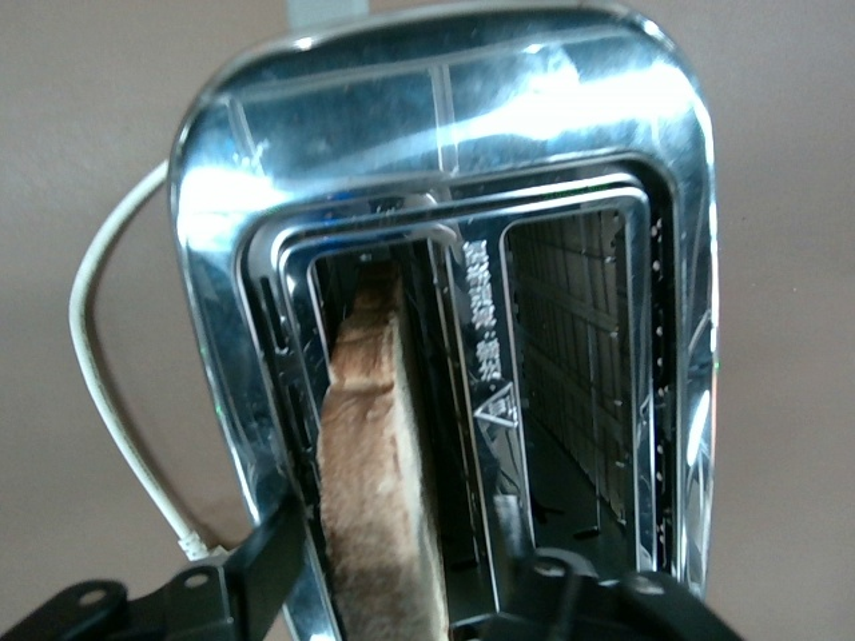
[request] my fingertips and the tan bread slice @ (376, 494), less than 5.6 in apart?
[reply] yes
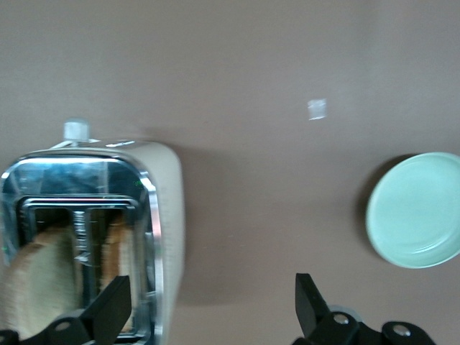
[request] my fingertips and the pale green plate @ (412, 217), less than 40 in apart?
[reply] yes
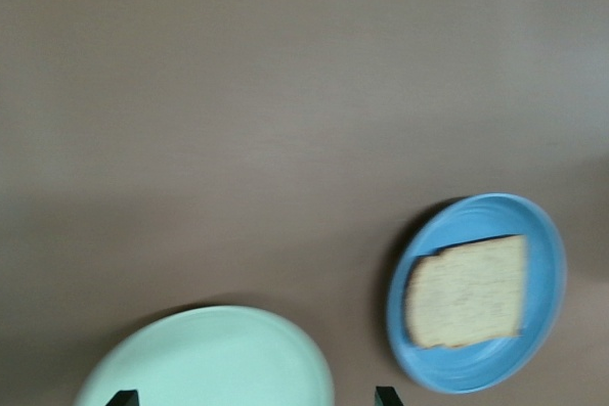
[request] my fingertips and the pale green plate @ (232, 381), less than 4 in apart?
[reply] no
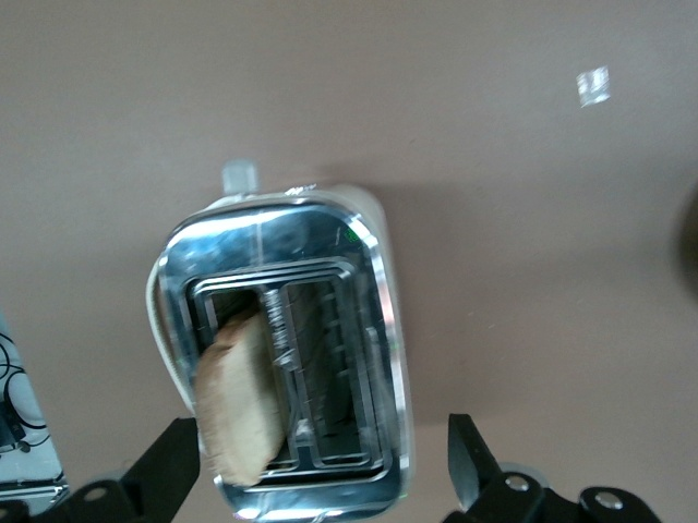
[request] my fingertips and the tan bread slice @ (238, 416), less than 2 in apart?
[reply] no
